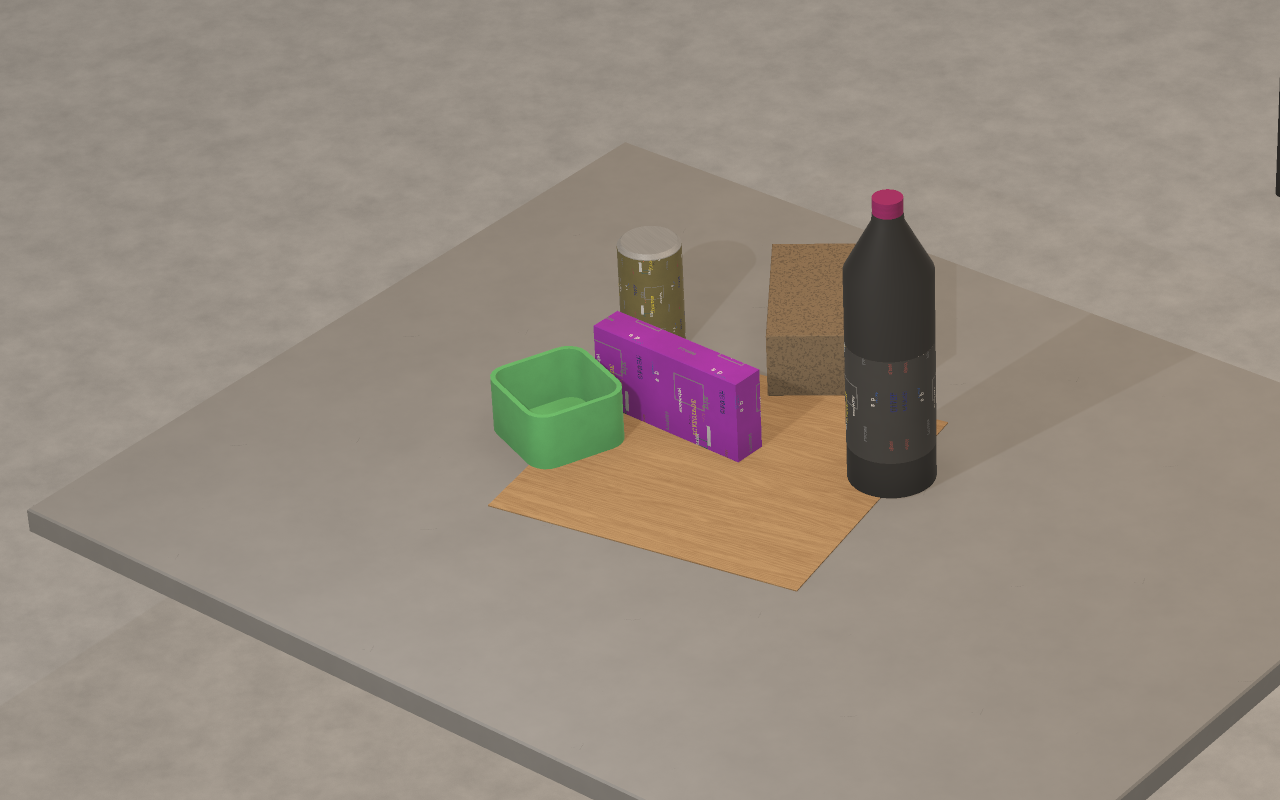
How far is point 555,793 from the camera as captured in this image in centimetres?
516.8

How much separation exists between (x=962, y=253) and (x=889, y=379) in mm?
1897

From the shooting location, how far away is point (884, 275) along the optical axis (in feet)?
13.897

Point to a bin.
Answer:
(557,407)

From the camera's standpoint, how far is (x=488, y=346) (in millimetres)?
4635

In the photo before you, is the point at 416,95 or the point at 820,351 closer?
the point at 820,351

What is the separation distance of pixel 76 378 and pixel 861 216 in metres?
1.118

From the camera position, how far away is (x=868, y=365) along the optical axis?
168.75 inches

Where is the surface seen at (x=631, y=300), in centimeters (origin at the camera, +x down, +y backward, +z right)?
(-10.1, -456.7, -0.9)

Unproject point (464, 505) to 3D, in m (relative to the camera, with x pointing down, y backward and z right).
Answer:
(0.103, -4.385, -0.171)

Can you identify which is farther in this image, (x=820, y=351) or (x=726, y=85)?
(x=726, y=85)

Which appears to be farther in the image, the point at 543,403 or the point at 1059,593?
the point at 543,403

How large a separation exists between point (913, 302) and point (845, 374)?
120mm

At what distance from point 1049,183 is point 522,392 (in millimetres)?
1964

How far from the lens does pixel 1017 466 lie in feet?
14.439

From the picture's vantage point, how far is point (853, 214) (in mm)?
6269

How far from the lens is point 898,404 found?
430.3 centimetres

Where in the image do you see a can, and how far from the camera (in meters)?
(652, 277), 4.545 meters

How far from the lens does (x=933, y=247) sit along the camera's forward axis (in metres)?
6.182
